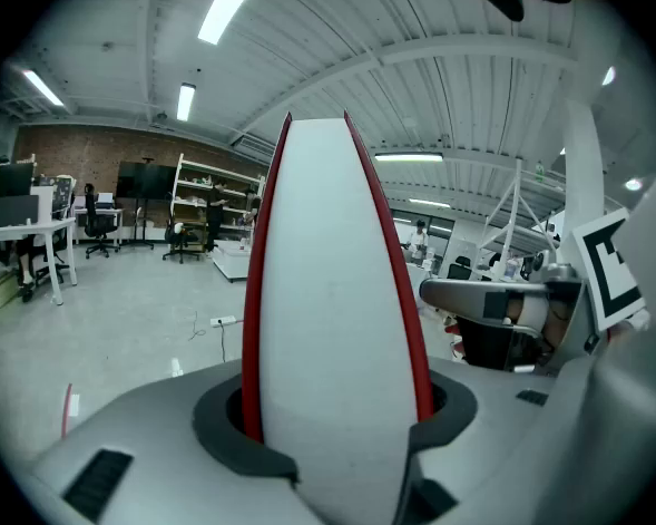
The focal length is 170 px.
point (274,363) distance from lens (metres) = 0.05
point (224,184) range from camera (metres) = 3.21
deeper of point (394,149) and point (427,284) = point (394,149)
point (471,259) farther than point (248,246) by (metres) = 1.88
